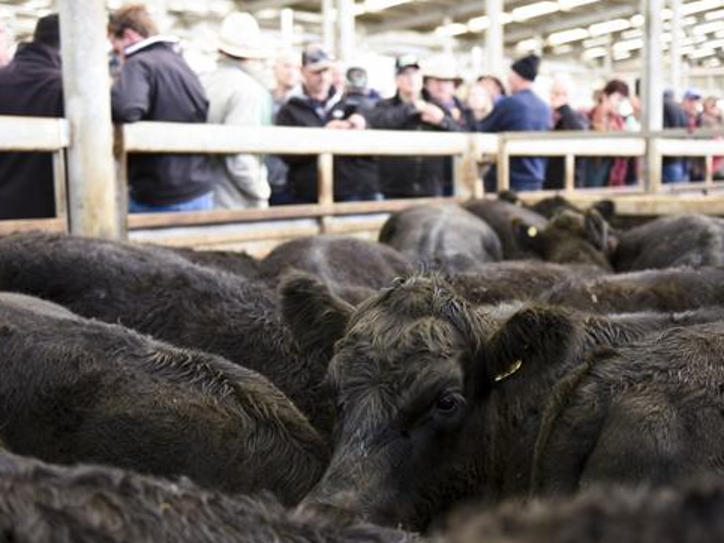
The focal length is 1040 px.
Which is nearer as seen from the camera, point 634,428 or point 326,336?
point 634,428

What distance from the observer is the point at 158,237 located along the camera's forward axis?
259 inches

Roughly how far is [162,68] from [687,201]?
4729 mm

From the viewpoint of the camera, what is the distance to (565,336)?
338cm

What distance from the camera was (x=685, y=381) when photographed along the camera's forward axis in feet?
9.94

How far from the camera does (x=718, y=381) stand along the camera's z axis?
301 centimetres

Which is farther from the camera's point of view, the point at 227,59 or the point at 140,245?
the point at 227,59

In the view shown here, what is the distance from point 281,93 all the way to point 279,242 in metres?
3.76

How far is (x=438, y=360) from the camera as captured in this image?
3.31 meters

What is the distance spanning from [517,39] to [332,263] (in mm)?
22592

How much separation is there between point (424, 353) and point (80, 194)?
3366 mm

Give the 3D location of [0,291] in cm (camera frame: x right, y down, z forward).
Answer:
(-166, 9, 476)

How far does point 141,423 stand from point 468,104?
35.6 ft

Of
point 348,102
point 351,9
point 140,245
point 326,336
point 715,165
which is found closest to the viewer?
point 326,336

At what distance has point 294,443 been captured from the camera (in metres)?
3.39

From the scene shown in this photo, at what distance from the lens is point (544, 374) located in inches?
136

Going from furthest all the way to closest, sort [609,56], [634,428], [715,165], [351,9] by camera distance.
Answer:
[609,56] > [715,165] > [351,9] > [634,428]

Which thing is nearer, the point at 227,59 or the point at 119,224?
the point at 119,224

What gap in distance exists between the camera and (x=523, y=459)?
3.45 meters

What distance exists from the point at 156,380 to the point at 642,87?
1106cm

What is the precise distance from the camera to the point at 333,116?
9578mm

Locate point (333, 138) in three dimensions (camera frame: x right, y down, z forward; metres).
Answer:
(-0.22, -1.04, 8.16)

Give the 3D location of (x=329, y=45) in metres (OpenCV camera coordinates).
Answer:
(-0.52, -3.57, 16.45)
